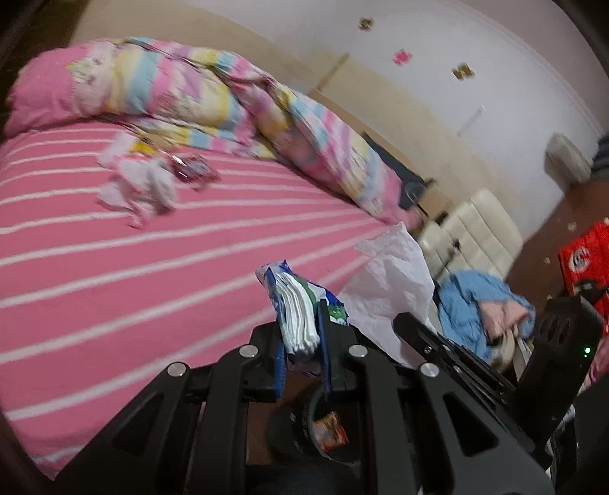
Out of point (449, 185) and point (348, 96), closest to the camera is point (449, 185).
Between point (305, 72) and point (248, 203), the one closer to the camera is point (248, 203).
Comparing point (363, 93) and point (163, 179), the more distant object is point (363, 93).
